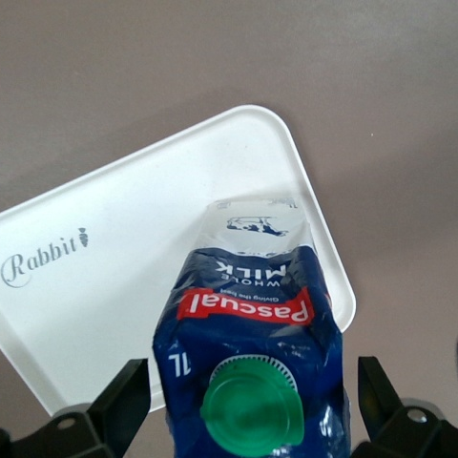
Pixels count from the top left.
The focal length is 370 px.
The tray at (114, 287) sits 19.1 cm from the gripper's fingertips.
The distance between the camera and the green cap at (252, 411) comes out to 11.7 cm.
